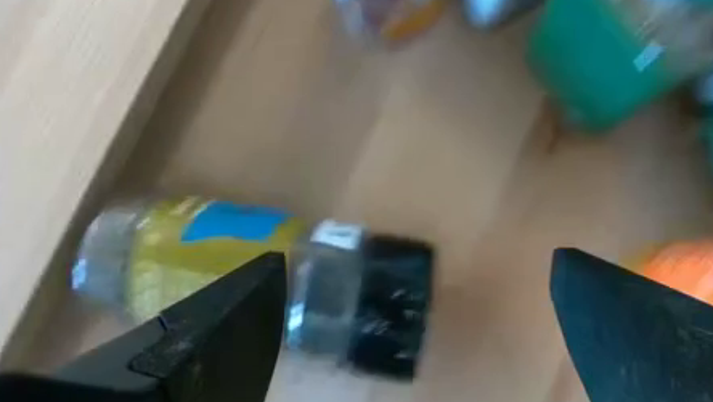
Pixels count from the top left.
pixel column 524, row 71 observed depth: 19.0cm
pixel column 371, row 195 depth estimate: 19.0cm
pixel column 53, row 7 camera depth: 16.0cm
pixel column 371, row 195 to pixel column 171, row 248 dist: 7.3cm
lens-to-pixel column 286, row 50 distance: 19.8cm
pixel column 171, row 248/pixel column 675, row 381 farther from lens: Pixel column 171, row 248
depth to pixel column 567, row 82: 15.6cm
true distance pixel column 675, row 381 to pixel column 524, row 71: 14.2cm
